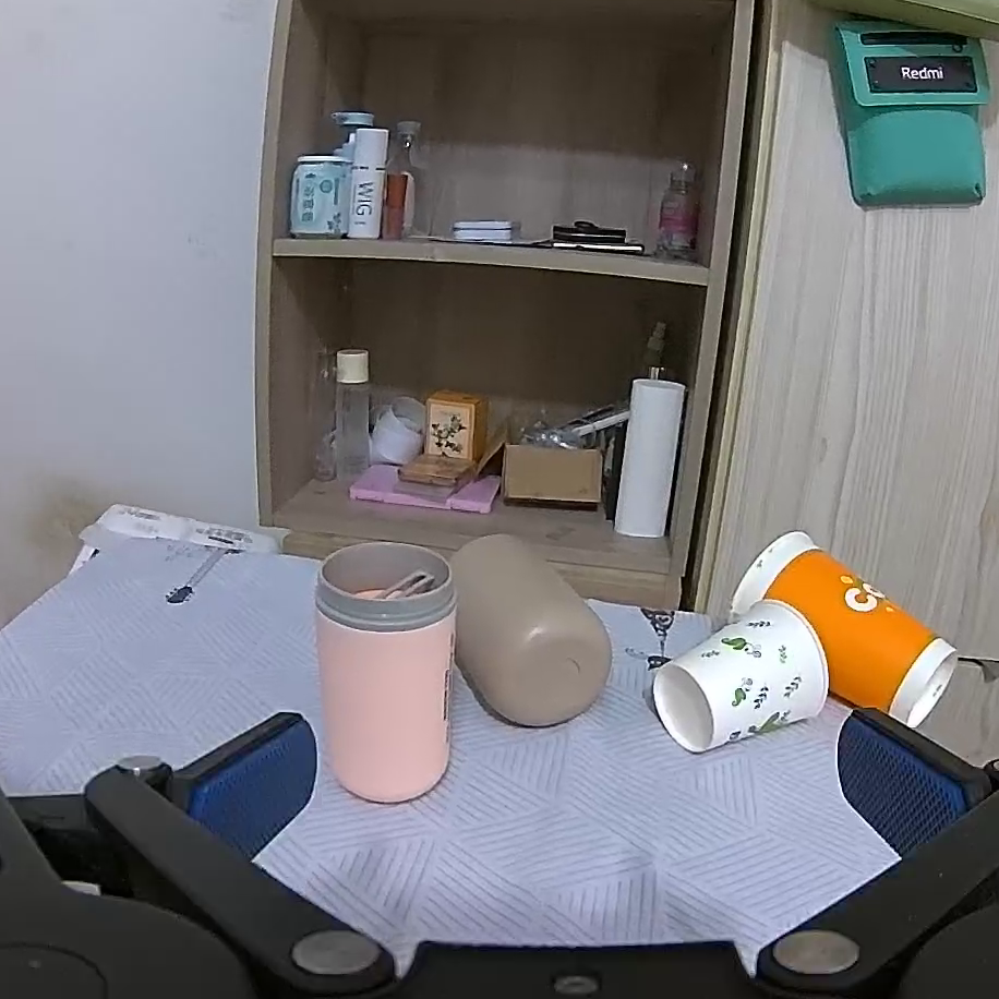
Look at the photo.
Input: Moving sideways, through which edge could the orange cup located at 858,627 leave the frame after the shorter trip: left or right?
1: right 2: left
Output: 1: right
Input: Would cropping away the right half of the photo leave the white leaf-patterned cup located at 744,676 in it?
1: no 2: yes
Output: 1: no
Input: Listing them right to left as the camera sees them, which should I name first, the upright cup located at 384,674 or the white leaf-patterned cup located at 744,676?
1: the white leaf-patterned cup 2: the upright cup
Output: 1: the white leaf-patterned cup
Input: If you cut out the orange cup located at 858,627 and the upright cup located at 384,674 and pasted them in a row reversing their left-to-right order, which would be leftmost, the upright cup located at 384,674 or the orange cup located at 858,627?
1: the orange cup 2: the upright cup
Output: 1: the orange cup
